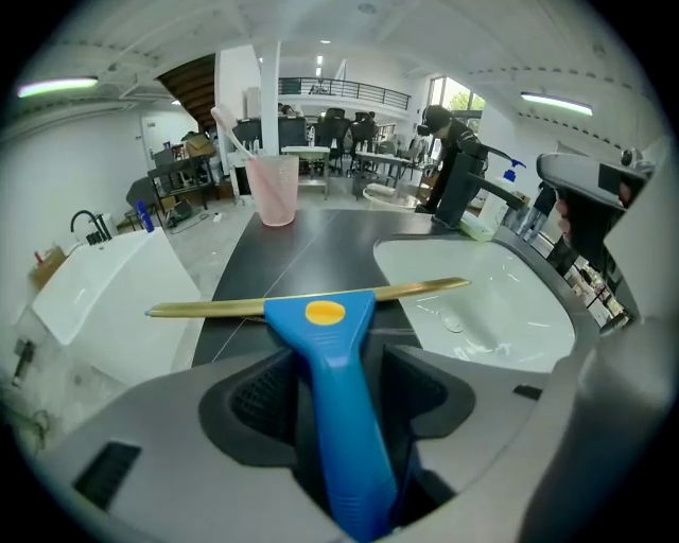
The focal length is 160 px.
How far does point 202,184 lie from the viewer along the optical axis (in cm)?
239.9

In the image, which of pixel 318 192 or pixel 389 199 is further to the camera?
pixel 318 192

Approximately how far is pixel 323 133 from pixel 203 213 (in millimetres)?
2611

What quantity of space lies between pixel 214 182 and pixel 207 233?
172.1cm

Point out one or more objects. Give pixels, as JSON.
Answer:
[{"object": "blue handle", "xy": [337, 403]}]

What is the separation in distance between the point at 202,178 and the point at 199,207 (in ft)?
2.29

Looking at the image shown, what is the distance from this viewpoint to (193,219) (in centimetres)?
210.2

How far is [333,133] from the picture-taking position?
245.0 centimetres

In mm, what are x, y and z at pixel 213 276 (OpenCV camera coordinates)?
(-1176, 66, 1285)

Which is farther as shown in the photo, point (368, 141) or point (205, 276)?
point (368, 141)

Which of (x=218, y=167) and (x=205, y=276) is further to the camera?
(x=218, y=167)

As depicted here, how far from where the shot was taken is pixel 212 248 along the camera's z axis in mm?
1576

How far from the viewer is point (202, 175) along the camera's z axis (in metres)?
2.44

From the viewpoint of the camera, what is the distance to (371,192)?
1.80m

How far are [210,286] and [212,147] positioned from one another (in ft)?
10.90

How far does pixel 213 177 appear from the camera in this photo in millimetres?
2545

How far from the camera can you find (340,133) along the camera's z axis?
2.47 meters

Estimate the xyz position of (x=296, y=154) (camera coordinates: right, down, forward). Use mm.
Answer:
(-727, -1960, 2346)
